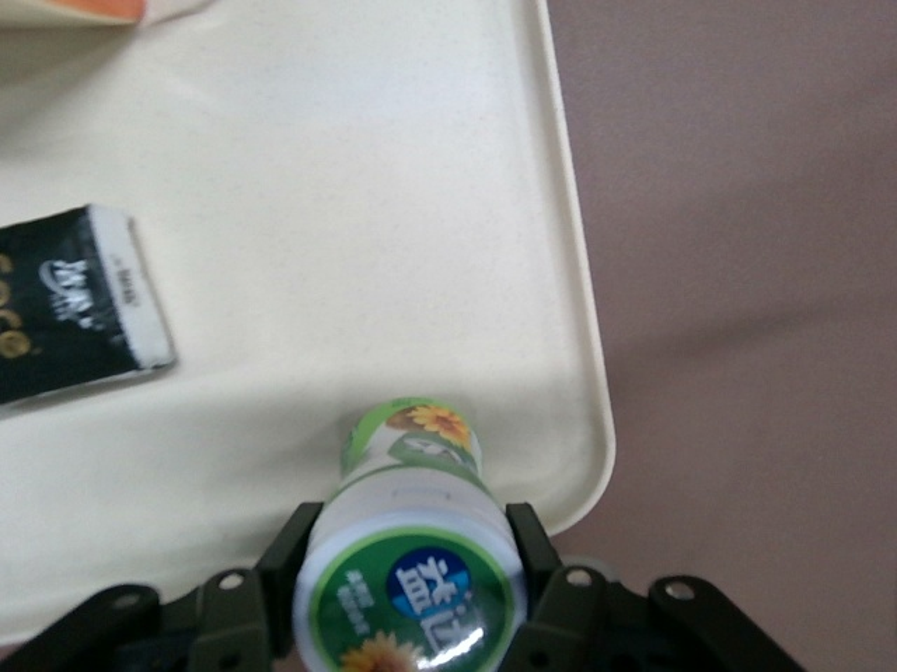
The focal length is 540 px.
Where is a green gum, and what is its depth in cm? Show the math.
Location: (412, 560)
Opposite edges: (310, 534), (513, 534)
Span in the image = 513 − 310 = 203 px
Actual span ≈ 4.6 cm
Depth = focal length × actual span / span in the image = 540 × 4.6 / 203 = 12.2 cm
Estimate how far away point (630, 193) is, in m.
0.198
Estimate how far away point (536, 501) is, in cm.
20.6
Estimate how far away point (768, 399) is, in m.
0.209
